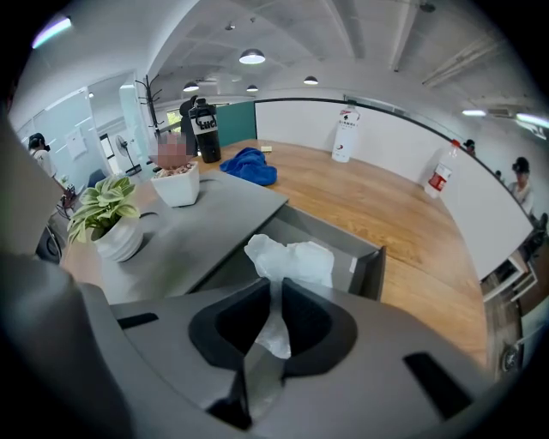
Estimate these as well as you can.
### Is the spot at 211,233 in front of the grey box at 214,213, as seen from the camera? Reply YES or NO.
YES

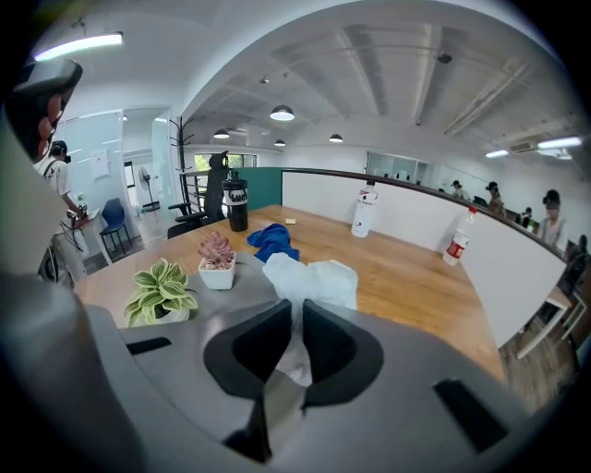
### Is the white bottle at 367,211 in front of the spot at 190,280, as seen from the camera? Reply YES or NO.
NO

